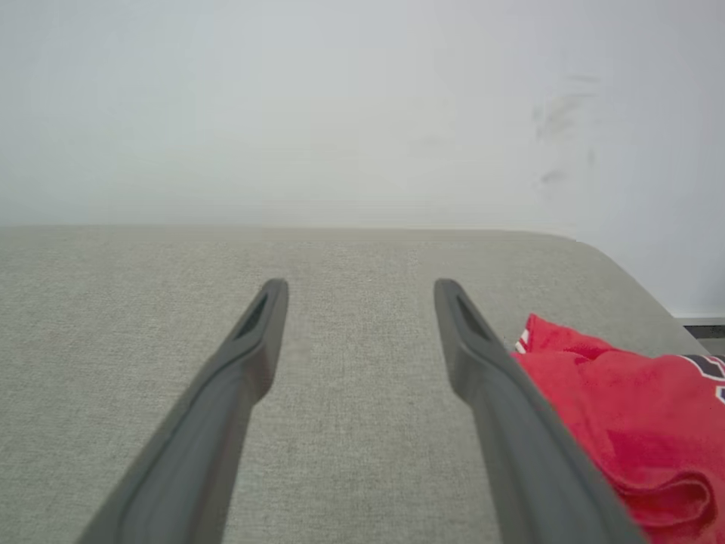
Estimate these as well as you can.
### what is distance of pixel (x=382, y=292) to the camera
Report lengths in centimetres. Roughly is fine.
around 35 centimetres

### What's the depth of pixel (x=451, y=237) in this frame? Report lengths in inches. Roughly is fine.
around 18 inches

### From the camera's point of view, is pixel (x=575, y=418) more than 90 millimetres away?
yep

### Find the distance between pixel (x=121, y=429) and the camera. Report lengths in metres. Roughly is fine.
around 0.22 metres

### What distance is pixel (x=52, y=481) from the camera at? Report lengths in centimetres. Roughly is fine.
around 19 centimetres

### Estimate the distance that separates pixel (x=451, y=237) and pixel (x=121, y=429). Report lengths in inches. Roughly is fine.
around 15 inches

